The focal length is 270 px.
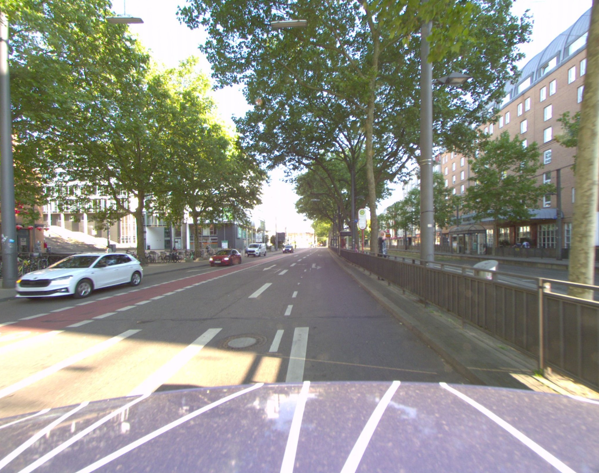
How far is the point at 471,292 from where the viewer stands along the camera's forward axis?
372cm

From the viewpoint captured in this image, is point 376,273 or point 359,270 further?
point 359,270

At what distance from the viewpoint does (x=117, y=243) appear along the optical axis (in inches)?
2490

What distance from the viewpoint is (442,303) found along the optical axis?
4.55m

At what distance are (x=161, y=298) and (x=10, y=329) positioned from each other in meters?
3.43

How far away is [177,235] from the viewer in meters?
67.1

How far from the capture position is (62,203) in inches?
911

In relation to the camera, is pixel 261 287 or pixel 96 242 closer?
pixel 261 287

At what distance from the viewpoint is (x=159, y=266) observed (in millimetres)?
22168

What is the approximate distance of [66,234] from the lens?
58.1 meters

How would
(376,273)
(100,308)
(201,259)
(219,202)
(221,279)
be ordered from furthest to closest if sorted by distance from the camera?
(219,202) → (201,259) → (221,279) → (376,273) → (100,308)

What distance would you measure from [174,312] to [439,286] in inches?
251

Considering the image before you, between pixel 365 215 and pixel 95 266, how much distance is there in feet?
46.5

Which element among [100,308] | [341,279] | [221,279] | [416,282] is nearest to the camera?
[416,282]

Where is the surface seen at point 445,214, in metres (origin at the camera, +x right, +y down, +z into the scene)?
(19.41, -2.84, 34.66)

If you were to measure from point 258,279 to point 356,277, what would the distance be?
16.3 feet

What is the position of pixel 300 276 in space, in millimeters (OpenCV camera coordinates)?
(102, 2114, 14002)

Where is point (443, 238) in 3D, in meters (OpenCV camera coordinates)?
(34.30, 0.65, 61.69)

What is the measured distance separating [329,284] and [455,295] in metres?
6.85

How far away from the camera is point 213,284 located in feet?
39.3

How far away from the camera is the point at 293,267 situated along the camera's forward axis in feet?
64.3

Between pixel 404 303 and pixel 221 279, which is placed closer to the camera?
pixel 404 303

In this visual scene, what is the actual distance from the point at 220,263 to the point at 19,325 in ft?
50.7
